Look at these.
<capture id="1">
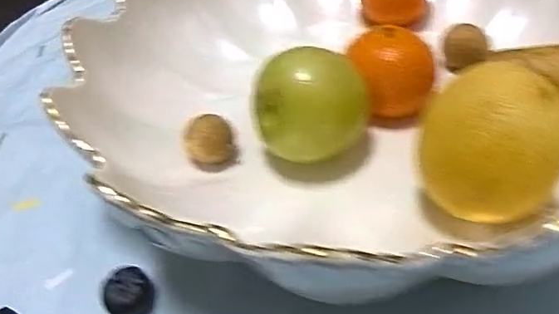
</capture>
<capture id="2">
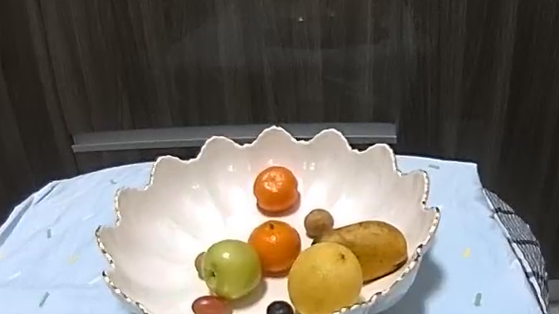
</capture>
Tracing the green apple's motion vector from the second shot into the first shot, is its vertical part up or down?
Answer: Up.
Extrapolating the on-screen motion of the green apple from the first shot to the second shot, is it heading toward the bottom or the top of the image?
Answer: The bottom.
